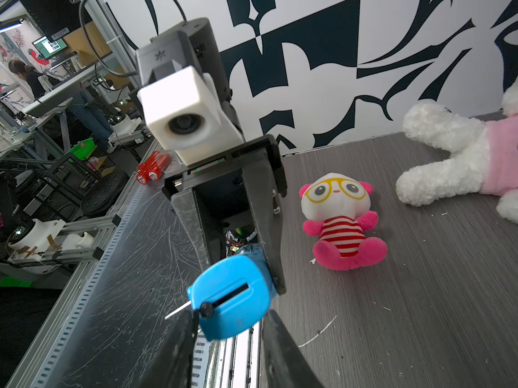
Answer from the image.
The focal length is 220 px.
sideways alignment to the panda at (340,221) ... Right by 19 cm.
the panda at (340,221) depth along approach from fingertips ... 27 cm.
